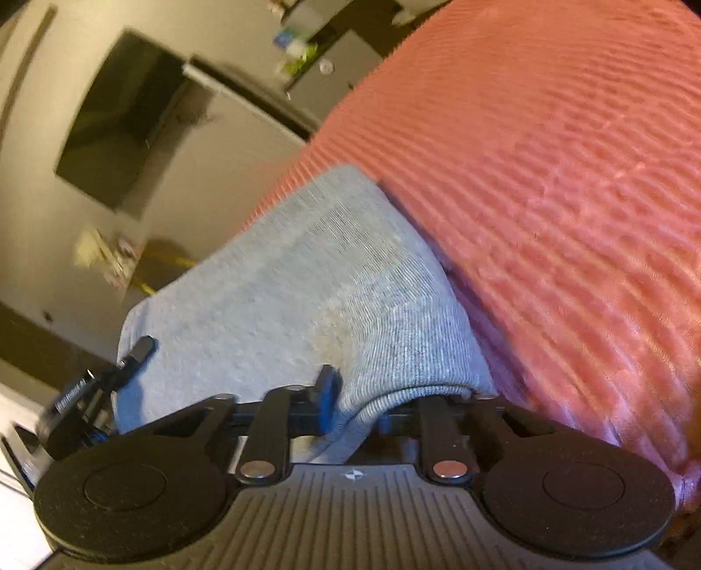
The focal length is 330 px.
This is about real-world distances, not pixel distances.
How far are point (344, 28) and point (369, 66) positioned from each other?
221mm

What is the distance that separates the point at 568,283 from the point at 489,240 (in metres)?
0.064

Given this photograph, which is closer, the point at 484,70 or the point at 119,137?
the point at 484,70

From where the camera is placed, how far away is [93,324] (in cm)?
210.8

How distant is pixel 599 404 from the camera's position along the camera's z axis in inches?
4.45

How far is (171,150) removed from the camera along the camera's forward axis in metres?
1.576

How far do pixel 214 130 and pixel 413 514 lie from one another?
201.7 cm

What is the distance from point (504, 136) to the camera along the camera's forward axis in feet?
0.712

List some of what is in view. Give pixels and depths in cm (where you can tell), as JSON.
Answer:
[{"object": "wall TV", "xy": [118, 119], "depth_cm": 127.8}, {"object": "ribbed hem", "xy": [394, 397]}, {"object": "coral ribbed bedspread", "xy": [548, 176], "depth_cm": 17.7}]

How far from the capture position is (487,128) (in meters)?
0.234

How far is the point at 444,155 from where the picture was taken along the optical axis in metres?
0.263

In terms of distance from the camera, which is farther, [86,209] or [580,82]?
[86,209]

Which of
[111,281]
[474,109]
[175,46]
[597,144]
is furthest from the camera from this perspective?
[111,281]

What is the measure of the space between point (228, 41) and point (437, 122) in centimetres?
165.6

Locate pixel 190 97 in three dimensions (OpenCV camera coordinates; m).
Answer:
(-0.930, -1.154, 1.411)

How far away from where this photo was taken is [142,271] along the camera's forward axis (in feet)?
6.213

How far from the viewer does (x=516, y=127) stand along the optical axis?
21.1 cm

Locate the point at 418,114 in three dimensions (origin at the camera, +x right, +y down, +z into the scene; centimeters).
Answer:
(7.0, -21.1, 32.1)
